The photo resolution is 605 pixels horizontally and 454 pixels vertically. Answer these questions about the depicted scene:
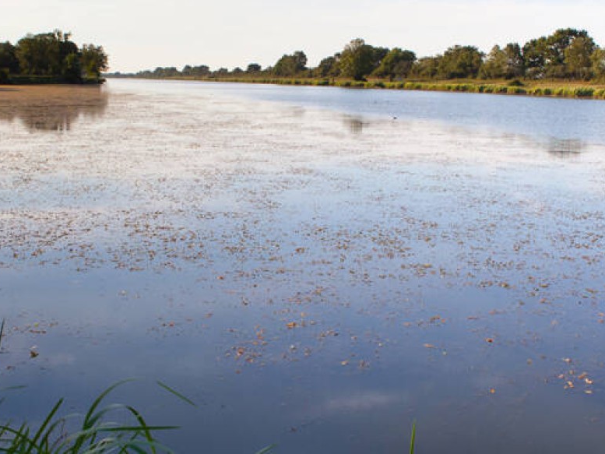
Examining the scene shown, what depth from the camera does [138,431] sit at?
265 cm

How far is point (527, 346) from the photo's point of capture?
522 cm

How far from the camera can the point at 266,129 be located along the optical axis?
2387 centimetres

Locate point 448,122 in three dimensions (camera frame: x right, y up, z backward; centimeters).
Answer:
(597, 426, -2987)

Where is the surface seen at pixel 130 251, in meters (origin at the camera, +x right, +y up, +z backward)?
(-1.76, -0.25, -7.48)

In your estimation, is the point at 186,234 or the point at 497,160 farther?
the point at 497,160

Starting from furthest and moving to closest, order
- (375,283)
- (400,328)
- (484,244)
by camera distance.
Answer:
(484,244) > (375,283) > (400,328)

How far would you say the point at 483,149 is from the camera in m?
18.7

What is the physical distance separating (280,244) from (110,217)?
247cm

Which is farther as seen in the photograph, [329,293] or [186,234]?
[186,234]

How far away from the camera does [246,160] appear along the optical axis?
15022mm

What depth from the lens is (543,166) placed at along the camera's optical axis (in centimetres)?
1520

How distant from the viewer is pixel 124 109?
116 feet

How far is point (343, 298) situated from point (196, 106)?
3610 centimetres

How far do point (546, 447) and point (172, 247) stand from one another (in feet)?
15.8

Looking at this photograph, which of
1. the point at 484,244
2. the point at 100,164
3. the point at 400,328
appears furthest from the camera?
the point at 100,164

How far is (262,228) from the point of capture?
8.62 meters

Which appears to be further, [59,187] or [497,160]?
[497,160]

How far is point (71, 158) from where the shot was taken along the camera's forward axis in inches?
582

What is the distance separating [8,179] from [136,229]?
447cm

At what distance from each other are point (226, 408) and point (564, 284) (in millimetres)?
3805

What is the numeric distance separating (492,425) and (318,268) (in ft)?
10.4

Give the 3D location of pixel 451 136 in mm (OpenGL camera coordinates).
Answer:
(4577, 2778, -22523)
